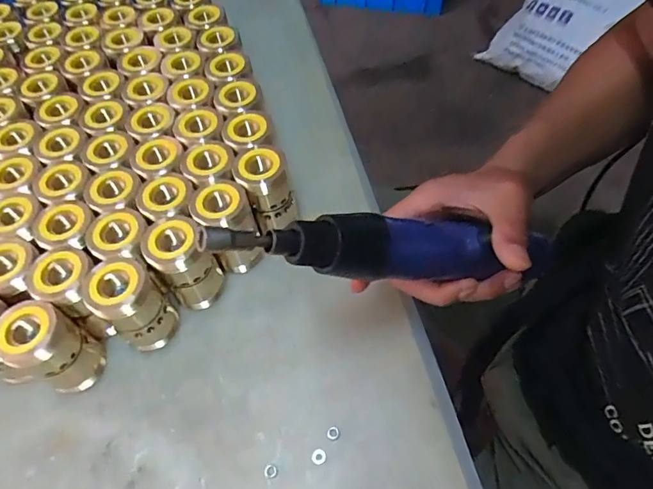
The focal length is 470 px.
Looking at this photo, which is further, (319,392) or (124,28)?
(124,28)

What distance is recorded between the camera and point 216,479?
30.5 centimetres

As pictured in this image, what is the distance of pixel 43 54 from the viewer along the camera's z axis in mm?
446

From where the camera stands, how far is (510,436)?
1.463 ft

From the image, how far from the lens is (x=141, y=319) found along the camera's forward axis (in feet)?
1.06

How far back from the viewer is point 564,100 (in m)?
0.40

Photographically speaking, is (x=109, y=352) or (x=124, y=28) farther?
(x=124, y=28)

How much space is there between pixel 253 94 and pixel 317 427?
0.27m

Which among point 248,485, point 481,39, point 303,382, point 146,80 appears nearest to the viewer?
point 248,485

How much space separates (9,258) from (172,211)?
0.378 feet

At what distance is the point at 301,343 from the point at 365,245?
0.11 metres

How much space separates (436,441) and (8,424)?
11.70 inches

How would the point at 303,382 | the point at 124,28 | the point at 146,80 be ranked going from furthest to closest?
the point at 124,28 > the point at 146,80 > the point at 303,382

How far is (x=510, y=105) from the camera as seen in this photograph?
6.014 ft

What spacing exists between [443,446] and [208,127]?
29.3cm

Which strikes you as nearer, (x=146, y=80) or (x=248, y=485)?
(x=248, y=485)

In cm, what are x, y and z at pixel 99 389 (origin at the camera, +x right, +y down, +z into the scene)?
(-16.5, 10.5, 34.2)

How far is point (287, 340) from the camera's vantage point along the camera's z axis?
0.35m

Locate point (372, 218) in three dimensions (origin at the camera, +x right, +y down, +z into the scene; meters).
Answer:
(0.026, -0.015, 0.268)

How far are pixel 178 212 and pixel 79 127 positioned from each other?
5.23 inches

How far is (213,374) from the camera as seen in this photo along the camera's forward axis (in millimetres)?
343

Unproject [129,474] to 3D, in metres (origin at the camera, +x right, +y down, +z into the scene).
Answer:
(-0.129, 0.151, 0.310)

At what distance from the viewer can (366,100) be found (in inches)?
66.89
